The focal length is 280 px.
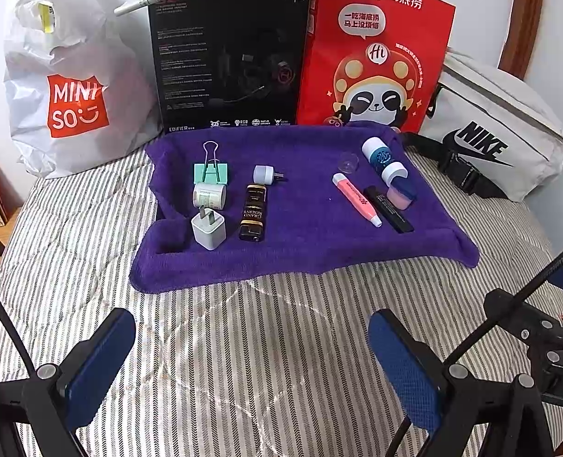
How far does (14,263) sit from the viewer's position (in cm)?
23.4

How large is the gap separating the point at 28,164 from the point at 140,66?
236mm

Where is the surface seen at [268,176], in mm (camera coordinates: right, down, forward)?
(-15, -61, 332)

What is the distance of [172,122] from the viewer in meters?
0.385

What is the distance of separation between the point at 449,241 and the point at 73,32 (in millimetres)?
472

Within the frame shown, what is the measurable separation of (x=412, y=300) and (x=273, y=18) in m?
0.378

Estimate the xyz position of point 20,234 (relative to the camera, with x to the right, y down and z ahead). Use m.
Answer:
(-0.350, 0.007, 0.261)

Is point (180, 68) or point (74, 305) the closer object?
point (74, 305)

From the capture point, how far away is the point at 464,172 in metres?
0.393

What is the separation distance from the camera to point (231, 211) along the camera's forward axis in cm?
31.6

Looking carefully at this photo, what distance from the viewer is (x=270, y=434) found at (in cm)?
17.9

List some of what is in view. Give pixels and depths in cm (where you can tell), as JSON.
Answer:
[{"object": "green binder clip", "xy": [211, 173], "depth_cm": 33.4}, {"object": "clear cap", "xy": [349, 163]}, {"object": "red paper bag", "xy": [376, 48], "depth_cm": 33.4}, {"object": "white Nike pouch", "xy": [492, 131]}, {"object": "pink pen", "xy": [356, 198], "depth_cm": 33.3}, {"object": "purple towel", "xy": [302, 242]}]

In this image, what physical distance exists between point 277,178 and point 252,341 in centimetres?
20.5

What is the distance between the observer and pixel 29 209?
0.949 ft

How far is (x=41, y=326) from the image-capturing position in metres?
0.198

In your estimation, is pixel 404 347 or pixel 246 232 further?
pixel 246 232

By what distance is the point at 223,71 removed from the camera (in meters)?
0.343
